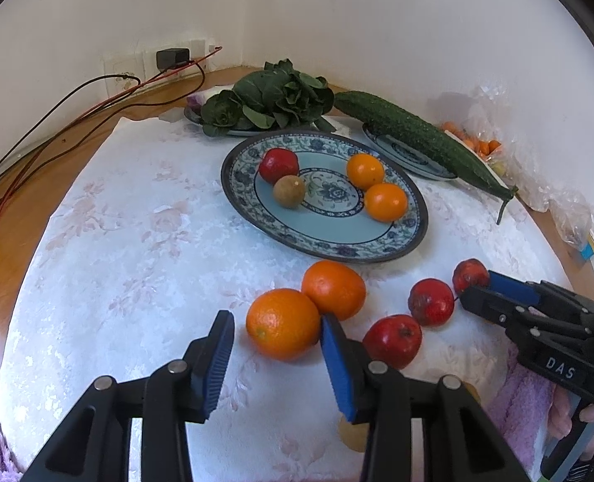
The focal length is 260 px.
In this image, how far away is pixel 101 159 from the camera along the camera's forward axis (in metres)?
0.217

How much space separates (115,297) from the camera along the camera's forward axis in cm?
12.3

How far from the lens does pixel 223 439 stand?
88 millimetres

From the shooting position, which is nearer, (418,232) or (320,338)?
(320,338)

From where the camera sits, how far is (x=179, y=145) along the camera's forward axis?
0.242 m

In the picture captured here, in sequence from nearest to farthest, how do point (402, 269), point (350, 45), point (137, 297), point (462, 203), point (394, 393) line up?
point (394, 393)
point (137, 297)
point (402, 269)
point (462, 203)
point (350, 45)

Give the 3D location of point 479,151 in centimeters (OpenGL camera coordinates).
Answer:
(35.3, 17.3, -37.4)

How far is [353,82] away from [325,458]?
674 mm

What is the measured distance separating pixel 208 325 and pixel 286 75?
10.31 inches

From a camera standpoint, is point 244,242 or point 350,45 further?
point 350,45

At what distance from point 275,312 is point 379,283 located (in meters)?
0.088

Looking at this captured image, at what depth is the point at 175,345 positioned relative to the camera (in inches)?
4.51

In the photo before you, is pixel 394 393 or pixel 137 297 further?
pixel 137 297

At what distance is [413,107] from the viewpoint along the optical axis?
0.497 m

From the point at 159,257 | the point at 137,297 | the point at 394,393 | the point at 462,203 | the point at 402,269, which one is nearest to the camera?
the point at 394,393

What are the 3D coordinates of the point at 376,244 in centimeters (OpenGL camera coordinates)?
(5.8, -0.2, -17.8)

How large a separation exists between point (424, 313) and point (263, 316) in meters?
0.095

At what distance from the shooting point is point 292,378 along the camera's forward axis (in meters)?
0.116

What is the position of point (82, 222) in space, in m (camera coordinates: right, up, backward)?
(-0.175, 0.018, -0.154)

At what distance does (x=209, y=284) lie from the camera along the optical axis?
142mm

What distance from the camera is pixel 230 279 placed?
14.7 cm

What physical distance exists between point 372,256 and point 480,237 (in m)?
0.167

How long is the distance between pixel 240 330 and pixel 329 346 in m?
0.053
